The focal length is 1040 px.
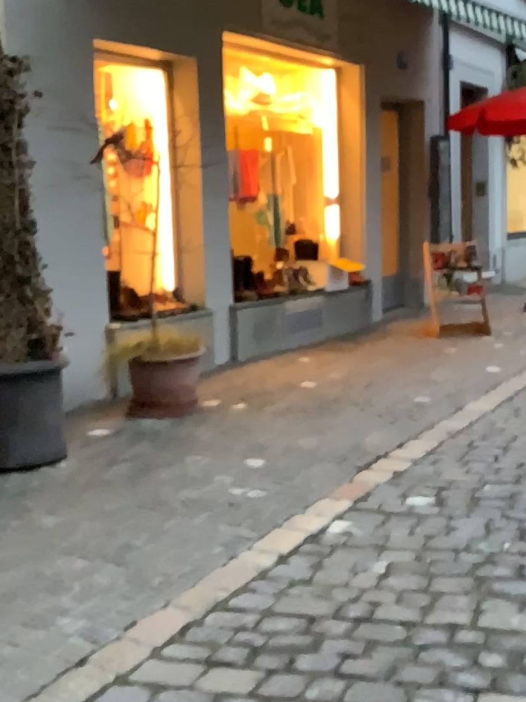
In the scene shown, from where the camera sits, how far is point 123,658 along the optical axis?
10.1ft

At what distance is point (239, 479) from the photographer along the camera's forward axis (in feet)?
15.6

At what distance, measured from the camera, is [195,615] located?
3372 millimetres

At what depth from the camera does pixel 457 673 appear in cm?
284

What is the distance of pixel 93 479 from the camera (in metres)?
4.74

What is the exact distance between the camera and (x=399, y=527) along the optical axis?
409 cm

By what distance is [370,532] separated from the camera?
406 centimetres

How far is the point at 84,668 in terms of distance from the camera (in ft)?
9.91

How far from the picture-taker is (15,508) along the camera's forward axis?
438 centimetres
